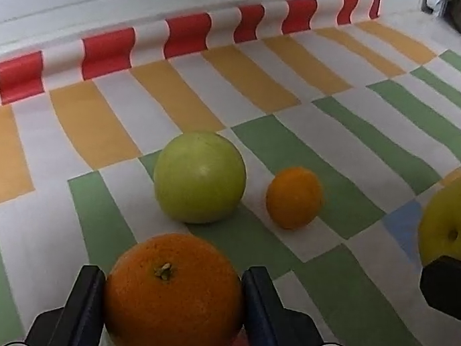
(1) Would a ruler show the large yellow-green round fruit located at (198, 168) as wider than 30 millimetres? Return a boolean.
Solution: True
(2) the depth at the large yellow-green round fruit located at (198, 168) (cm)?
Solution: Its depth is about 20.6 centimetres.
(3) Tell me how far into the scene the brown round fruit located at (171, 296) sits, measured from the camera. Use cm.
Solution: Maybe 10.3 centimetres.
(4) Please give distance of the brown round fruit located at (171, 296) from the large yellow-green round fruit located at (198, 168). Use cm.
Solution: 10.9 centimetres
